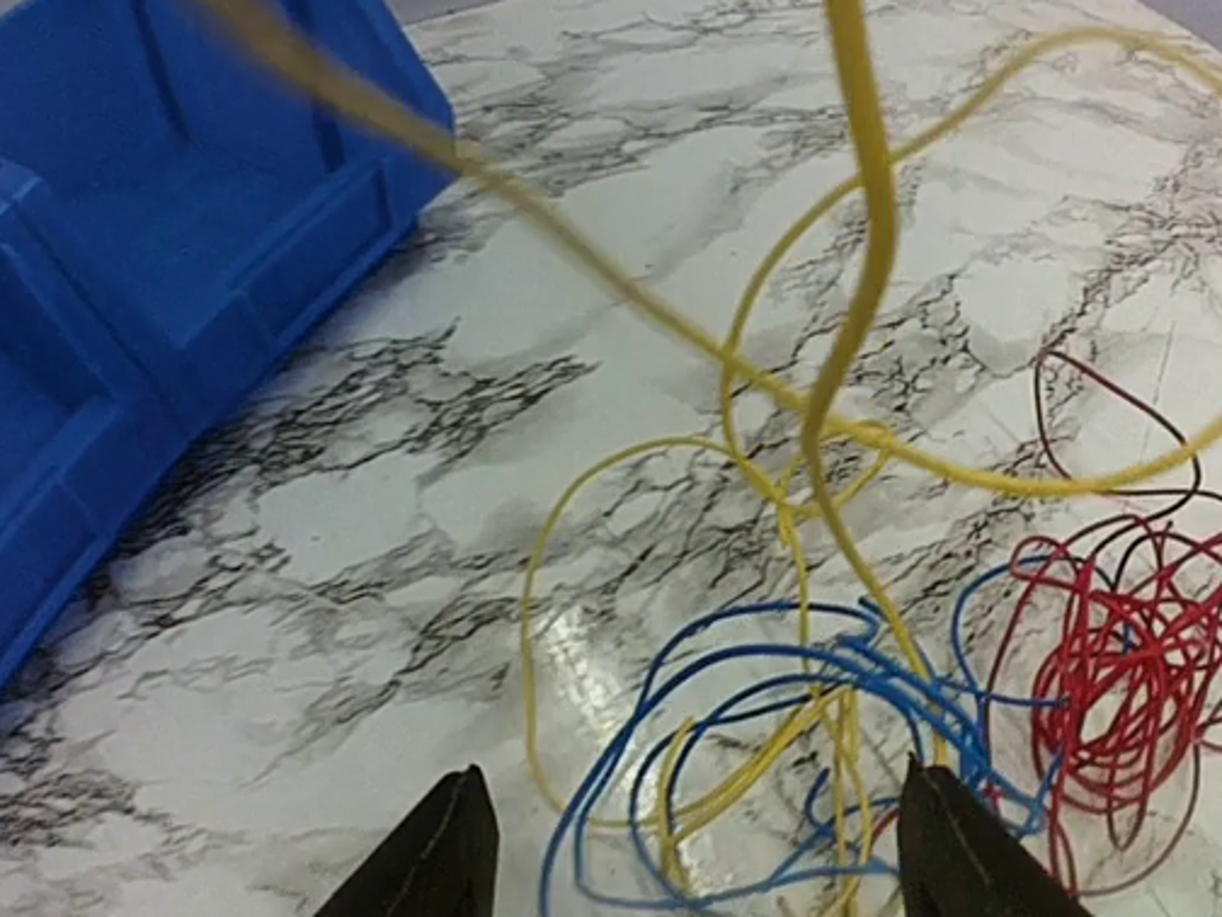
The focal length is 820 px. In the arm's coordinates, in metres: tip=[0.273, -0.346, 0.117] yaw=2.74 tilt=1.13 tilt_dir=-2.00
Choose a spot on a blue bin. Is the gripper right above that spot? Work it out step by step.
Blue bin: at (69, 275)
Going straight down, the gripper lands at: (677, 889)
Error right in the picture ~ -0.174 m
Error up in the picture ~ 0.124 m
Picture right, in the arm's axes = (cos(yaw), sin(yaw)) = (cos(2.74), sin(2.74)) = (-0.920, 0.391)
Picture up, in the arm's axes = (-sin(yaw), cos(yaw)) = (-0.391, -0.920)
Move = error right * picture right + error up * picture up = -0.174 * (-0.920, 0.391) + 0.124 * (-0.391, -0.920) = (0.112, -0.182) m
New position = tip + move = (0.273, -0.346) + (0.112, -0.182) = (0.385, -0.528) m
Distance to move = sqrt(0.112**2 + (-0.182)**2) = 0.214 m
Lined up (within 0.02 m)? 0.214 >= 0.02, so no
